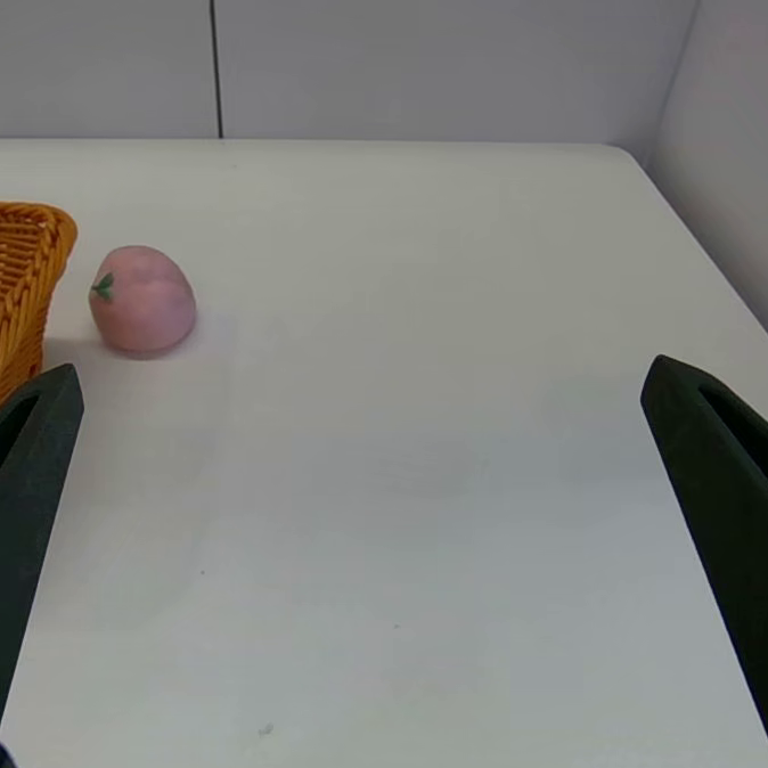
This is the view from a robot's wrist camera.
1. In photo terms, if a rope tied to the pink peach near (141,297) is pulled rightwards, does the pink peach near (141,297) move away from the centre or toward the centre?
toward the centre
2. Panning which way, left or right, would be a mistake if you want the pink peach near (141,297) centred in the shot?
right
